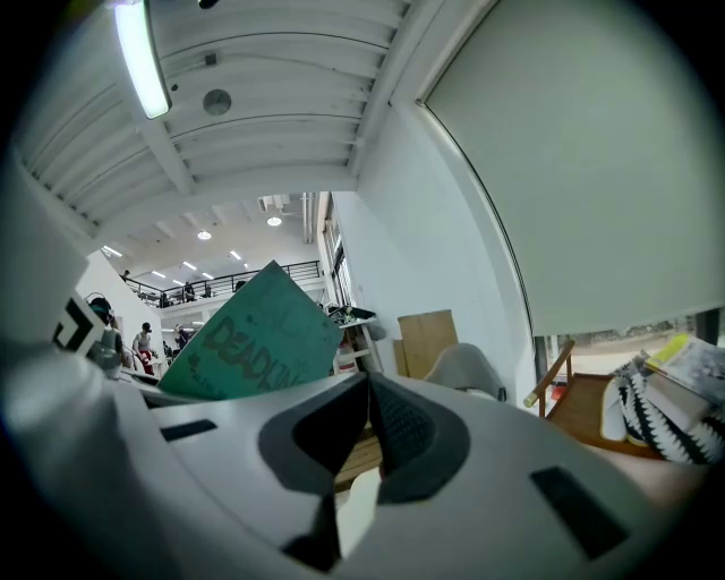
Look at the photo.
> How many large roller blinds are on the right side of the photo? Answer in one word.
One
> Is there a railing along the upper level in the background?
Yes, there is.
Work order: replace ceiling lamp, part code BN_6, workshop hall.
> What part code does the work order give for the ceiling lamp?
BN_6
> Depth to the chair at 465,368, please. Use m. Just the number.
0.87
> Which of the spot at 399,317 and the spot at 254,244 is at the front, depth-wise?
spot at 399,317
> Say how far the chair at 465,368 is from the spot at 228,218. Use m. Just the number.
7.88
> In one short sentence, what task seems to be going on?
The gripper seems to be holding or moving a green booklet or board.
